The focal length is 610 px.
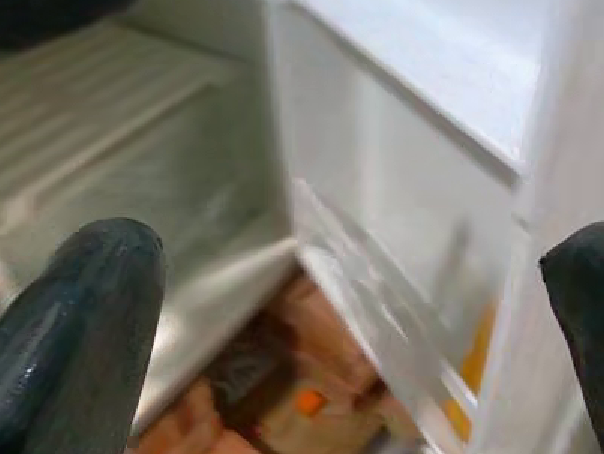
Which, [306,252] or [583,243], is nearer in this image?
[583,243]

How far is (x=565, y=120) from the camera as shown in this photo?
0.257m

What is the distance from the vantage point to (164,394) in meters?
0.608

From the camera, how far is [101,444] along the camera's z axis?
77mm

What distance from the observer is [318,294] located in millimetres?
722

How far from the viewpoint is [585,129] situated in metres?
0.261

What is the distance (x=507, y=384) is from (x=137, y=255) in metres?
0.336

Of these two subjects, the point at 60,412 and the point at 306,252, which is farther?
the point at 306,252

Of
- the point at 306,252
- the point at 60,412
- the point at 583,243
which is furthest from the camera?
the point at 306,252

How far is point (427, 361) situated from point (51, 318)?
1.529 ft

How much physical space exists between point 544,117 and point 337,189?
0.366m

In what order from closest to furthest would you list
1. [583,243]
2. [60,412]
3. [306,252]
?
[60,412], [583,243], [306,252]

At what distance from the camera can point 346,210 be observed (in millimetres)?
640

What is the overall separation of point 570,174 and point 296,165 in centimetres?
35.1

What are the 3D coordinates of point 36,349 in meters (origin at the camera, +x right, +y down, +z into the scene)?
(-0.028, 0.013, 0.065)

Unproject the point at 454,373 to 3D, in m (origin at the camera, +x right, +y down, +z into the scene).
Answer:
(0.119, 0.114, 0.469)

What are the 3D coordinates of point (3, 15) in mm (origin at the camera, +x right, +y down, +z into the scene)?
(-57, -40, 117)

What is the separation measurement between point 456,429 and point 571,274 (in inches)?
16.58

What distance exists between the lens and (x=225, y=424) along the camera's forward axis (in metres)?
0.824

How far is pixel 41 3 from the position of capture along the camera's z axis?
12.3 cm

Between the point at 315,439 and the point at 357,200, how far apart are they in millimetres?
425

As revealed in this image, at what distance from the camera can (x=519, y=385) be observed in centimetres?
37.9
